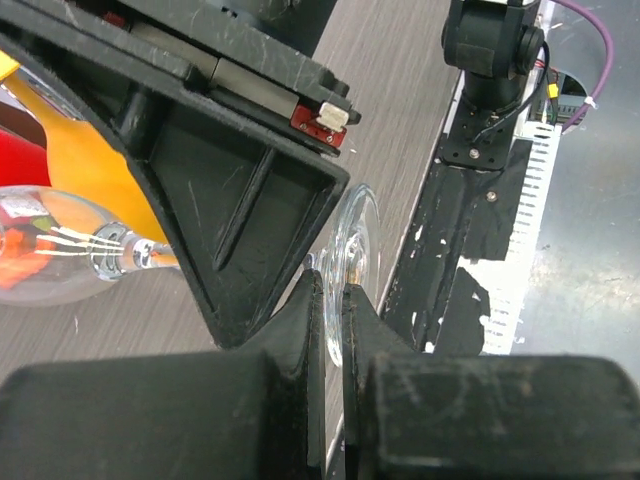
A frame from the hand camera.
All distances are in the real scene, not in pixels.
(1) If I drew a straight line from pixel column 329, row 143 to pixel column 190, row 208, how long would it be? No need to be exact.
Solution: 2 inches
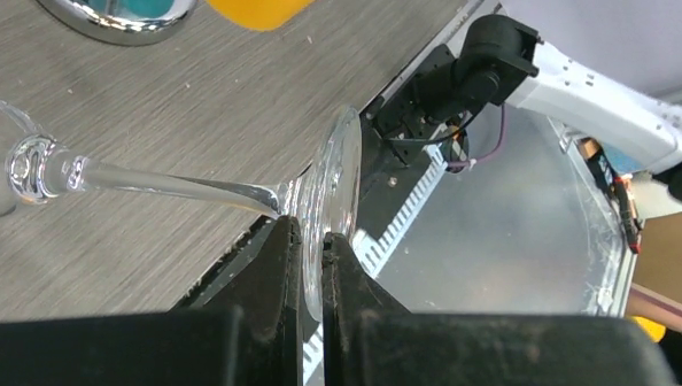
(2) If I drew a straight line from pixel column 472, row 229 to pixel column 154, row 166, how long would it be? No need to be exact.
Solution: 16 inches
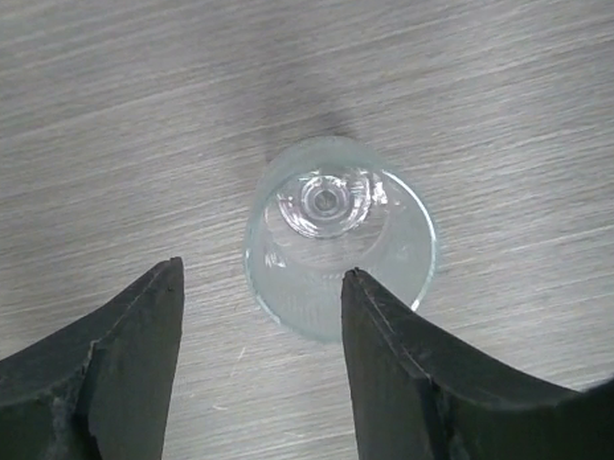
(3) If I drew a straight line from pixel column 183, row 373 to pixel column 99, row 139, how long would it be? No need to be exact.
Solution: 6 inches
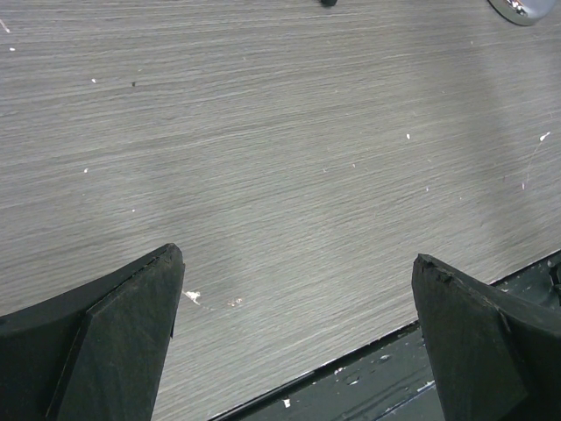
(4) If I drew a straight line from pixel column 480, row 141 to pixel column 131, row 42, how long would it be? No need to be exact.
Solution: 16 inches
